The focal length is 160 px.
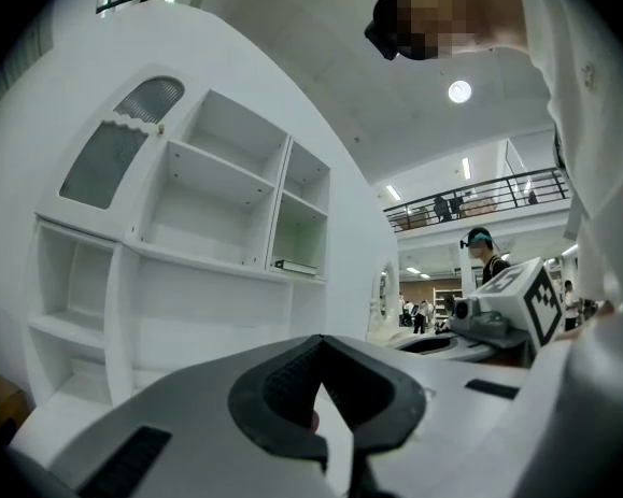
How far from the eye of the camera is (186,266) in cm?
55.0

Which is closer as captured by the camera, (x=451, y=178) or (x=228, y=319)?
(x=228, y=319)

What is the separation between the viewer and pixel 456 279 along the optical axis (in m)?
5.05

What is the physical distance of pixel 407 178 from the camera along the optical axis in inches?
185.21

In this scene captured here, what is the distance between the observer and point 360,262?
1369 millimetres

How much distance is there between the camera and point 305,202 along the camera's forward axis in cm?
68.7

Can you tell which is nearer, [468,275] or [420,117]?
[468,275]

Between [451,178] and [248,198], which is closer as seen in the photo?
[248,198]

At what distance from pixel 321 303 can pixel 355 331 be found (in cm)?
71.7

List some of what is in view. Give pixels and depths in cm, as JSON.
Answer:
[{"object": "thin slab", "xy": [296, 268], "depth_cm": 58.9}]

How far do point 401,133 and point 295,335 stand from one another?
5.74 metres

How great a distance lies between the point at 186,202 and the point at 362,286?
131.0 centimetres

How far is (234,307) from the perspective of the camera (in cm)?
65.3

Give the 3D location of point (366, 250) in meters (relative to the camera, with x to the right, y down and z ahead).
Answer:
(0.513, 0.008, 1.472)

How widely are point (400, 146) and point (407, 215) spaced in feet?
7.23

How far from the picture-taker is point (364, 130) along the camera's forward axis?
432.1 cm

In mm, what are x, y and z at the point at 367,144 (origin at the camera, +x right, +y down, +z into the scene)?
(1757, -3374, 4579)

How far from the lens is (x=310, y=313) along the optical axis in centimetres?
71.8
